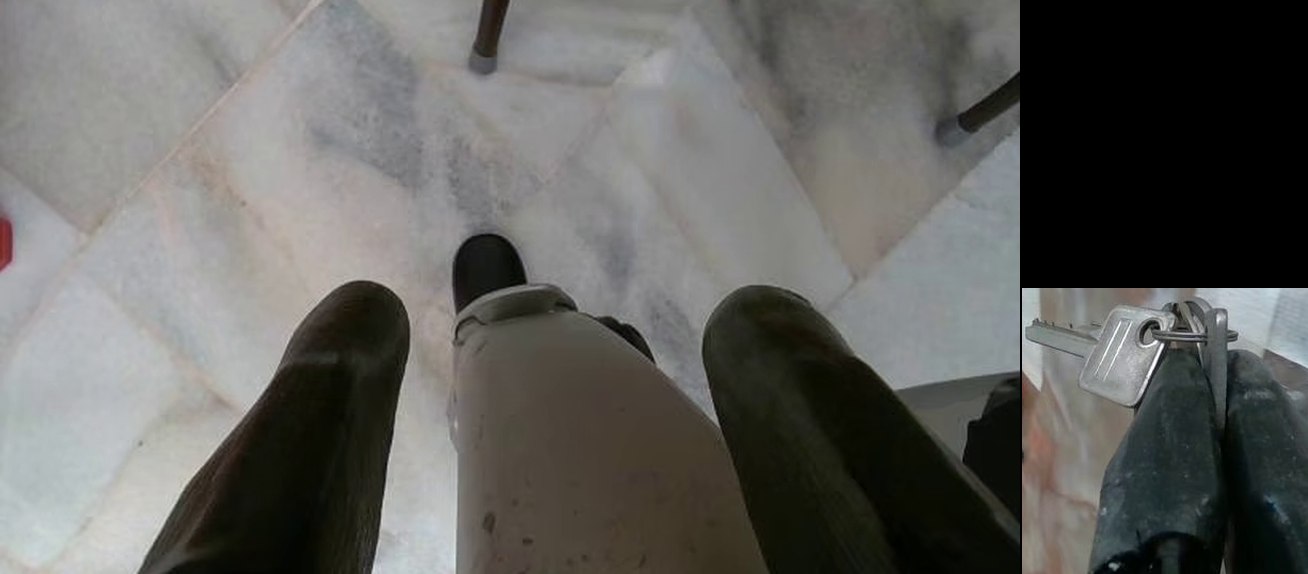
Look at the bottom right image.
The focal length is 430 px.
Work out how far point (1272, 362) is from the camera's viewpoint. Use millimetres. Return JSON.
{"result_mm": 125}
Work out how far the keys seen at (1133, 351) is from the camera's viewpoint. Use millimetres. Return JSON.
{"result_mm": 106}
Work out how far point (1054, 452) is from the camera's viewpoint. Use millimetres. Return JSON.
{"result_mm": 260}
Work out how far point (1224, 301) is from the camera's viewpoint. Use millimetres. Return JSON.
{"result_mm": 136}
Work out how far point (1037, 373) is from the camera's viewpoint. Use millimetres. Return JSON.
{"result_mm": 260}
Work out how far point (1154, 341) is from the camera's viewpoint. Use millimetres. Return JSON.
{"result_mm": 104}
